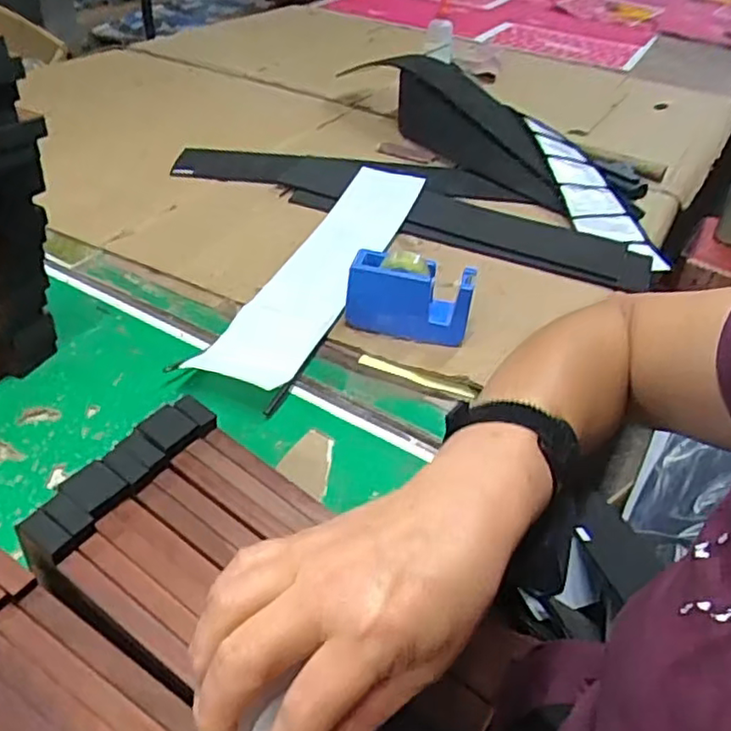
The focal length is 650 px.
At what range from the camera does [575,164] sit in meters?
0.999

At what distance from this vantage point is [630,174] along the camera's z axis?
3.429 feet

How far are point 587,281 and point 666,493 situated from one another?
0.396 m

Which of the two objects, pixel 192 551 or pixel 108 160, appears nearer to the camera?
pixel 192 551

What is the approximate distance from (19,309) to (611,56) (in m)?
1.646

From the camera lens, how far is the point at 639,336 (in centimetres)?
39.6

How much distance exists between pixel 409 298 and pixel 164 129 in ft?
3.013

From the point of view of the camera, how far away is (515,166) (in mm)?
1019

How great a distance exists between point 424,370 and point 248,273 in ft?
0.867

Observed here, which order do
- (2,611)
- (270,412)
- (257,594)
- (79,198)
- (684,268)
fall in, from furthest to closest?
(684,268)
(79,198)
(270,412)
(2,611)
(257,594)

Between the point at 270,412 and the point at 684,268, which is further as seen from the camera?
the point at 684,268

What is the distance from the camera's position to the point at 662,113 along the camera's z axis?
1324 millimetres

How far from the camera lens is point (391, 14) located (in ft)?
6.179

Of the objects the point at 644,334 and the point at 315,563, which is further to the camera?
the point at 644,334

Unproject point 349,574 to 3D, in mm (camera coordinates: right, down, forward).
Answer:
(-6, 81, 251)

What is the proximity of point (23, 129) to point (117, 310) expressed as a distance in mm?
247

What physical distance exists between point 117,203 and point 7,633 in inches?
25.17

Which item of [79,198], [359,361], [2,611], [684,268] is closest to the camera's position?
[2,611]

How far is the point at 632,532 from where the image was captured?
0.993 m

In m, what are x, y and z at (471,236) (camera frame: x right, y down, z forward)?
(0.144, -0.176, 0.883)

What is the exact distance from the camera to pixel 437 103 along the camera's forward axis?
1.040 metres

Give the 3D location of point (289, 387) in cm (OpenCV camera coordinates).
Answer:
(-7.3, 2.1, 62.7)

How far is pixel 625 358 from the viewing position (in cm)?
39.1
